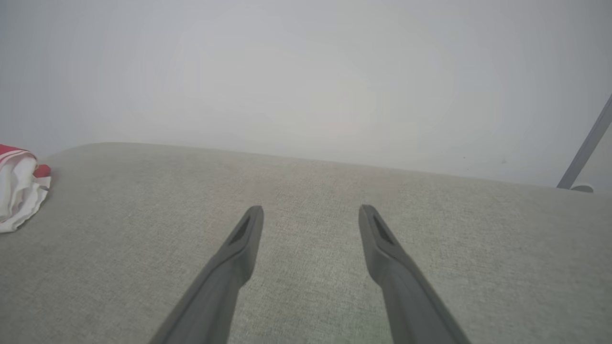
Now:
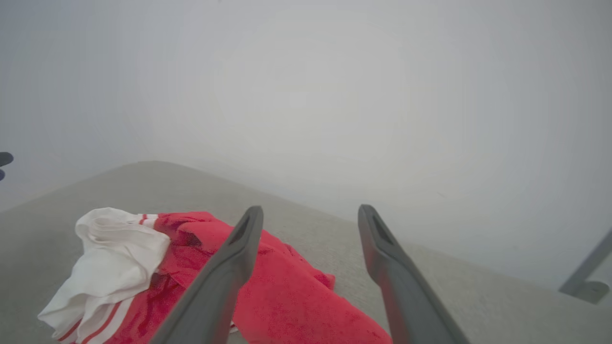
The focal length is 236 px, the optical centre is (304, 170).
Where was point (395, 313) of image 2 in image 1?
on the gripper
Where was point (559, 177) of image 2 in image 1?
[535, 73]
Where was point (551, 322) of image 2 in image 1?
[564, 204]
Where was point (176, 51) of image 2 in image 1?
[98, 12]
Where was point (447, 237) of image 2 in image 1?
[433, 163]
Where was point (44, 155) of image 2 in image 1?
out of view
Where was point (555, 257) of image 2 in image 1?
[540, 160]
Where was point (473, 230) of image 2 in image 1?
[458, 149]
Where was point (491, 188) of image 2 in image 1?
[471, 100]
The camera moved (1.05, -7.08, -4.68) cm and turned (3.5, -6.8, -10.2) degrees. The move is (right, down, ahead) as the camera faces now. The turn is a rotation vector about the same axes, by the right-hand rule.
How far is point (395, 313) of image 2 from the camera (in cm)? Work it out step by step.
In image 1: it moves with the camera, so can't triangulate
Depth by eye ~ 6.6 cm
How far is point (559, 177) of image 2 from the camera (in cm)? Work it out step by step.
In image 1: (535, 73)
Lens distortion: too large to triangulate
Depth by eye ~ 34.3 cm
